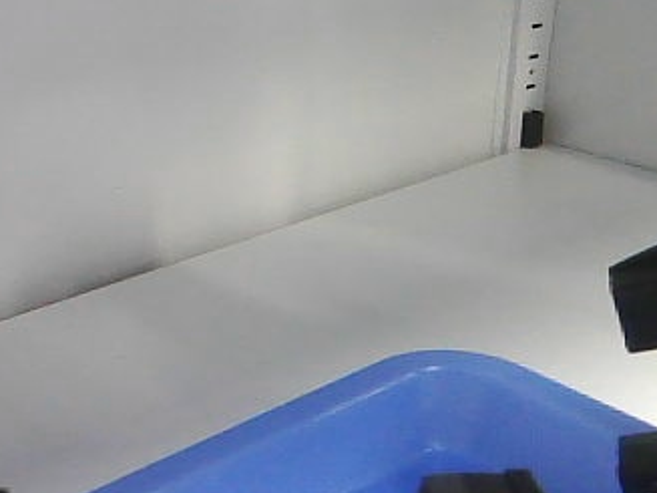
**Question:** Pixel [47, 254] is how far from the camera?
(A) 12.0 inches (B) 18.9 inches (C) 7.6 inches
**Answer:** B

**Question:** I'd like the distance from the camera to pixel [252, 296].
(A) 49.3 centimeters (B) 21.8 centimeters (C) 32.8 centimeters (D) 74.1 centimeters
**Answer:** A

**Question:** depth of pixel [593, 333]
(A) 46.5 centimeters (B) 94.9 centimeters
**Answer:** A

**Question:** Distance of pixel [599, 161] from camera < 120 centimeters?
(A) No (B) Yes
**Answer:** B

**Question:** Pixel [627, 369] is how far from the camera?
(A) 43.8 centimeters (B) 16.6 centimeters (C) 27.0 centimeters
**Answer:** A

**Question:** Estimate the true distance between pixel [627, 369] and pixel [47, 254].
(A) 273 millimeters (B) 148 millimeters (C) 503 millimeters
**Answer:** A

